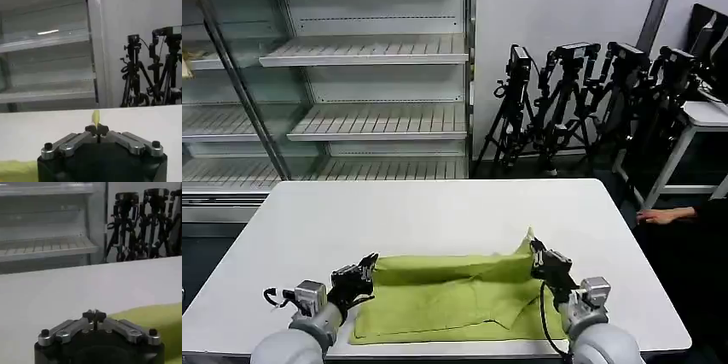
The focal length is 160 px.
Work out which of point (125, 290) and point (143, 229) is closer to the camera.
point (125, 290)
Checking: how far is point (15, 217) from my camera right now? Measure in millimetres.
~1222 mm
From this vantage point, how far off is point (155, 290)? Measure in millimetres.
~446 mm
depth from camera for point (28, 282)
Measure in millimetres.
~494 mm
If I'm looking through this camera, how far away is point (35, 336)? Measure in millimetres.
~297 mm
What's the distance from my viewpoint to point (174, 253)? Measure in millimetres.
~1451 mm
